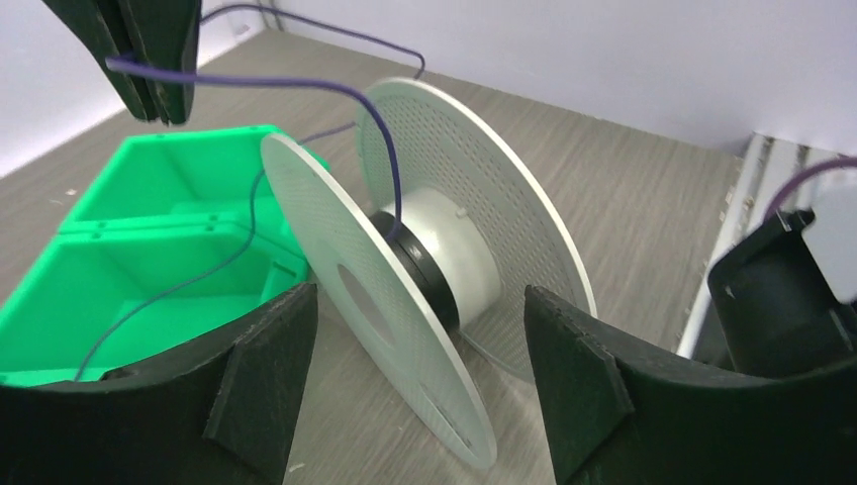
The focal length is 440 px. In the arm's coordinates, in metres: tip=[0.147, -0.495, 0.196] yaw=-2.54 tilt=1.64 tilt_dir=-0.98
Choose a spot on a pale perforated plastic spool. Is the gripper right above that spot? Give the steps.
Pale perforated plastic spool: pixel (459, 161)
Spot straight below the gripper: (422, 305)
Offset right in the picture ≈ 0.017 m
Offset up in the picture ≈ 0.072 m
Picture right, in the arm's axes = (cos(yaw), sin(yaw)) = (cos(-2.54), sin(-2.54)) = (-0.824, -0.566)
Picture up, in the arm's axes = (-sin(yaw), cos(yaw)) = (0.566, -0.824)
Move = offset right × picture right + offset up × picture up = 0.017 × (-0.824, -0.566) + 0.072 × (0.566, -0.824) = (0.027, -0.069) m
New position = tip + move = (0.147, -0.495) + (0.027, -0.069) = (0.174, -0.564) m
Distance to move = √(0.027² + (-0.069)²) = 0.074 m
Lined up (within 0.02 m)? 0.074 ≥ 0.02, so no
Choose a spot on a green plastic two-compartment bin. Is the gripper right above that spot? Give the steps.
Green plastic two-compartment bin: pixel (156, 222)
Spot straight below the gripper: (422, 305)
Offset right in the picture ≈ -0.206 m
Offset up in the picture ≈ 0.146 m
Picture right, in the arm's axes = (cos(yaw), sin(yaw)) = (cos(-2.54), sin(-2.54)) = (-0.824, -0.566)
Picture up, in the arm's axes = (-sin(yaw), cos(yaw)) = (0.566, -0.824)
Move = offset right × picture right + offset up × picture up = -0.206 × (-0.824, -0.566) + 0.146 × (0.566, -0.824) = (0.252, -0.004) m
New position = tip + move = (0.147, -0.495) + (0.252, -0.004) = (0.399, -0.499) m
Distance to move = √(0.252² + (-0.004)²) = 0.252 m
Lined up (within 0.02 m)? 0.252 ≥ 0.02, so no
